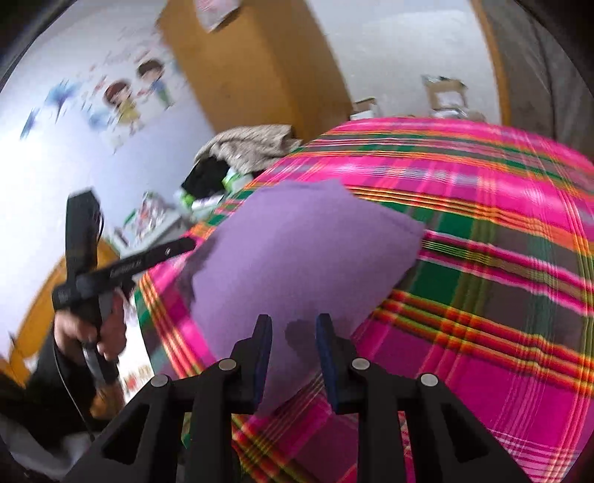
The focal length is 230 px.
> distance the spot at pixel (x=318, y=287) and the spot at pixel (x=156, y=381)
Answer in metres.
about 0.120 m
> distance the spot at pixel (x=344, y=317) and the spot at pixel (x=427, y=336)
Answer in metres.
about 0.061 m
> distance the spot at pixel (x=453, y=357) and the spot at pixel (x=310, y=122)
Answer in metres.
about 1.201 m
> From where the camera is, is the spot at pixel (x=156, y=381) the more distant one compared to the spot at pixel (x=310, y=122)? Answer yes or no.
no
> I want to know how far the spot at pixel (x=398, y=276) is from the camera. Answer in metres.
about 0.165 m
> So is the spot at pixel (x=318, y=287) further from the camera than 0.25 m, would you say? Answer yes or no.
no
> Compute the depth of the spot at pixel (x=427, y=336) in camera coordinates. Answer in metres.
about 0.129 m
> Give the depth of the spot at pixel (x=344, y=317) relative to the camera. Answer in metres.
about 0.154 m
